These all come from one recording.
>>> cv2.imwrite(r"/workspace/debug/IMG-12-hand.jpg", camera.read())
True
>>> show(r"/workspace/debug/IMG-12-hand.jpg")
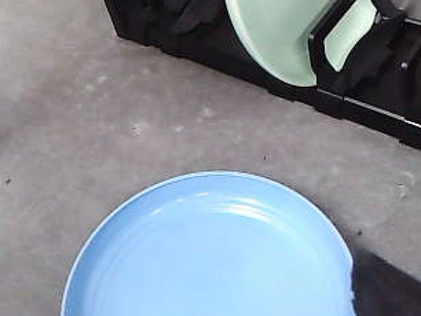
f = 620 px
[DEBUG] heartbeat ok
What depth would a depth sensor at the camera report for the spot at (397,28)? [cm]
~54.4 cm
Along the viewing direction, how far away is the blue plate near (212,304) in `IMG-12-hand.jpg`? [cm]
~43.3 cm
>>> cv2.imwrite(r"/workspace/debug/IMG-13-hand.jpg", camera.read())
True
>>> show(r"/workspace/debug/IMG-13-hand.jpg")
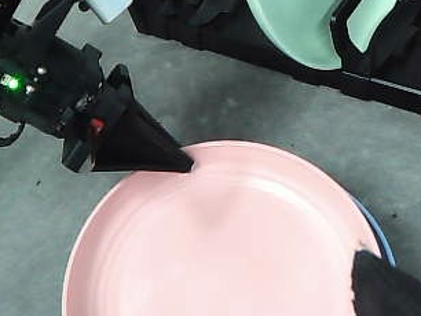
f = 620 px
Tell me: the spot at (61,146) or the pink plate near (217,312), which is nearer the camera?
the pink plate near (217,312)
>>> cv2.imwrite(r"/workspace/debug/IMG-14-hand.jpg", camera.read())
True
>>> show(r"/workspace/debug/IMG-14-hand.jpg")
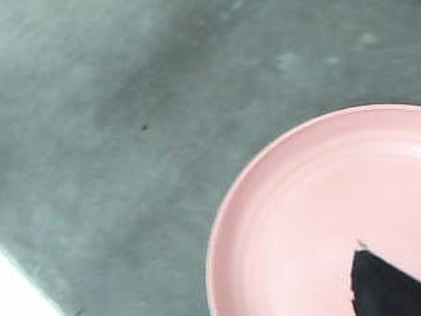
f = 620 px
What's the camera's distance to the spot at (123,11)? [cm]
~59.1 cm
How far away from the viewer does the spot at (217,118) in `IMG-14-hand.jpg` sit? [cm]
~49.0 cm
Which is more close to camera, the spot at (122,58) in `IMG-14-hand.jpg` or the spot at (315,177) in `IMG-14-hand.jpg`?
the spot at (315,177) in `IMG-14-hand.jpg`
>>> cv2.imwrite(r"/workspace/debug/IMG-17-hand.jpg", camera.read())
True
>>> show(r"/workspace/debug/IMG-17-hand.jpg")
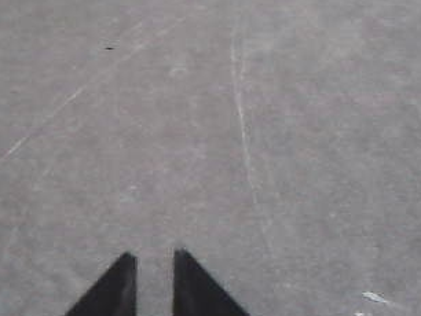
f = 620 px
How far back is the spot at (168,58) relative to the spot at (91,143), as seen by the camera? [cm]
~9.7 cm
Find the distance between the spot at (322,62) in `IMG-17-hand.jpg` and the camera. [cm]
~47.5 cm
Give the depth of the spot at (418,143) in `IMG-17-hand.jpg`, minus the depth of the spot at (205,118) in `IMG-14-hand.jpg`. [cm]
-9.1 cm
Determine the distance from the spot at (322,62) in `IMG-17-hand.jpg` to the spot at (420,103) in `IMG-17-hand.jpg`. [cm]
~7.6 cm
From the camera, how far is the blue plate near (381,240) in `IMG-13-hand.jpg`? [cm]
~41.6 cm
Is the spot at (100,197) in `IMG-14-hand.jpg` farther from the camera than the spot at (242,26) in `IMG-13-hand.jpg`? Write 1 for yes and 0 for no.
0
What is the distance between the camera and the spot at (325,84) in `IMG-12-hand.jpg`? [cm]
~51.0 cm
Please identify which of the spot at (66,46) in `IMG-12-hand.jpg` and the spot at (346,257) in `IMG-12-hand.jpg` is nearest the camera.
the spot at (346,257) in `IMG-12-hand.jpg`
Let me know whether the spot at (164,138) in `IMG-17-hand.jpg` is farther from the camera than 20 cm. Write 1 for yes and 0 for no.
1
